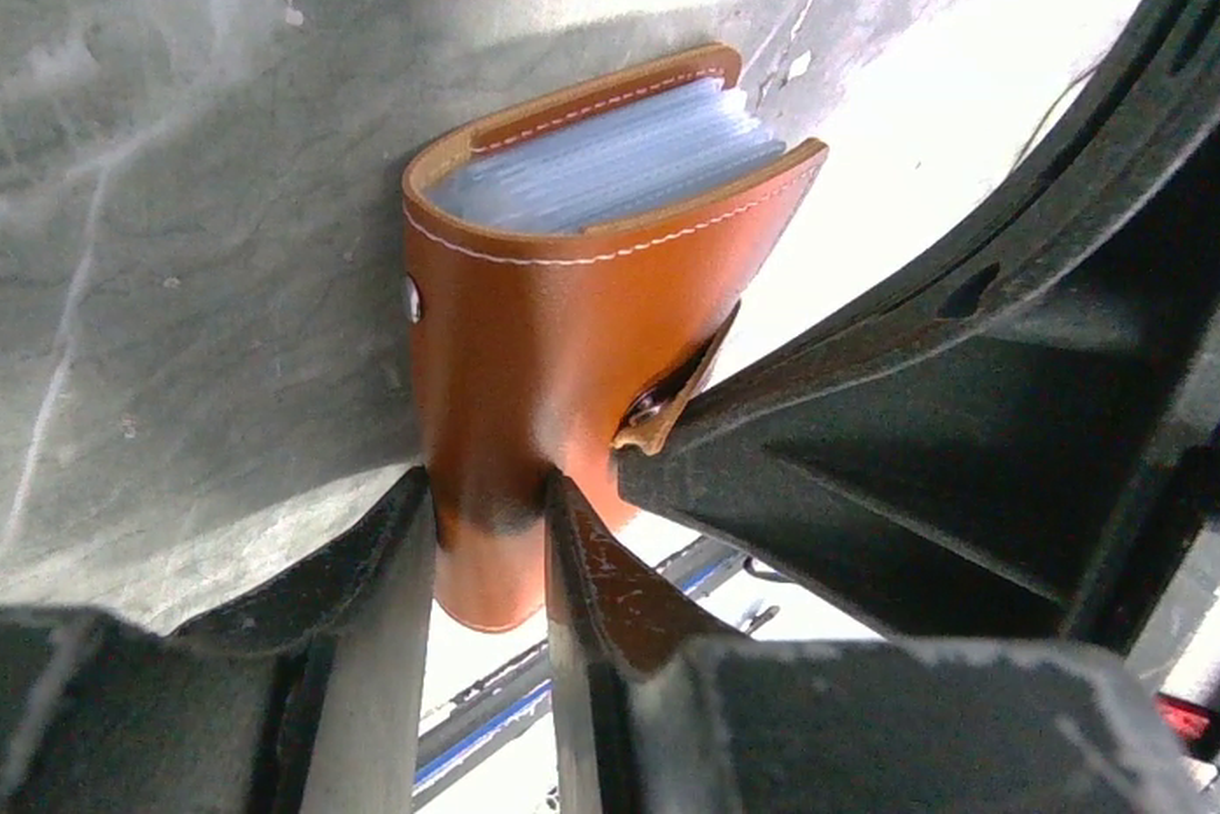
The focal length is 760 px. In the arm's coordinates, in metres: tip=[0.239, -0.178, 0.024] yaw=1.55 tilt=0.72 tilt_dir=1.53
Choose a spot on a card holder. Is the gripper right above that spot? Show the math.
Card holder: at (567, 322)
Where the gripper would land: (495, 487)
Error right in the image ≈ 0.006 m
Error up in the image ≈ 0.052 m
Image right, in the arm's axes = (cos(yaw), sin(yaw)) = (cos(1.55), sin(1.55)) = (0.021, 1.000)
Image up, in the arm's axes = (-sin(yaw), cos(yaw)) = (-1.000, 0.021)
Move = error right × image right + error up × image up = 0.006 × (0.021, 1.000) + 0.052 × (-1.000, 0.021) = (-0.052, 0.007) m
Target = tip + move = (0.239, -0.178) + (-0.052, 0.007) = (0.187, -0.171) m
Distance to move = √((-0.052)² + 0.007²) = 0.052 m
Lined up (within 0.02 m)? 0.052 ≥ 0.02, so no
